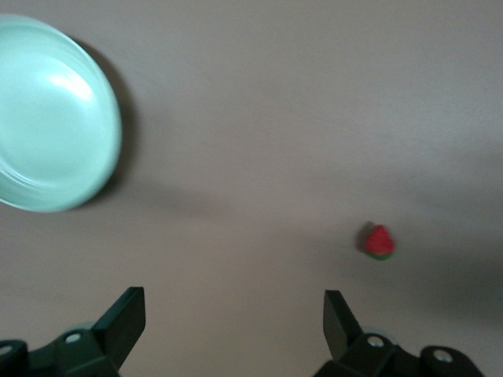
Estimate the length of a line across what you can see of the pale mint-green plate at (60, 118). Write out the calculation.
True size ≈ 18.6 cm
Edge pixels: (60, 31), (60, 210)
Apparent size = 210 - 31 = 179 px
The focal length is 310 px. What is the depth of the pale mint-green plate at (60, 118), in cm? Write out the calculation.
Distance = focal length × true size / apparent size = 310 × 18.6 / 179 = 32.2 cm
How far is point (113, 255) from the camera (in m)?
0.375
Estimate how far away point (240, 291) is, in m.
0.377
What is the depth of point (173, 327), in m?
0.392
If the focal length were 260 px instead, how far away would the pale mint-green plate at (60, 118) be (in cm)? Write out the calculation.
Distance = focal length × true size / apparent size = 260 × 18.6 / 179 = 27.0 cm
